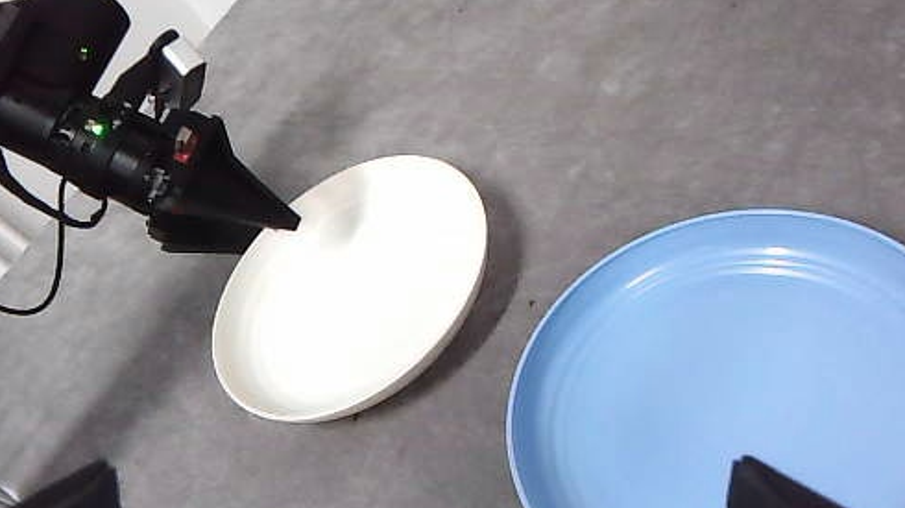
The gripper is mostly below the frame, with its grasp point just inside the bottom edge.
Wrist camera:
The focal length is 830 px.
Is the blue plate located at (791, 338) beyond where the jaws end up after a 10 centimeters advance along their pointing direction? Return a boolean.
True
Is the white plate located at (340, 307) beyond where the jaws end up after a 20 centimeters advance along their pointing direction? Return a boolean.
True
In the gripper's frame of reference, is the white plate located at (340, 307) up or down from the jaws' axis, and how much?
Down 0.132 meters.
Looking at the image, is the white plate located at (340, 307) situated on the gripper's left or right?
Left.
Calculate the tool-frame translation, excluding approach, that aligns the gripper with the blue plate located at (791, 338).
Right 0.167 meters, down 0.088 meters.
